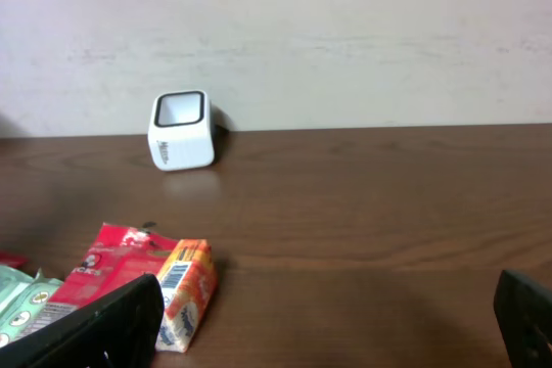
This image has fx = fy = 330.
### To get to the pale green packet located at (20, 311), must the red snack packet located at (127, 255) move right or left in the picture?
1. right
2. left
2

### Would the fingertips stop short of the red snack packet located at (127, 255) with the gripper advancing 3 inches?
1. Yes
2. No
1

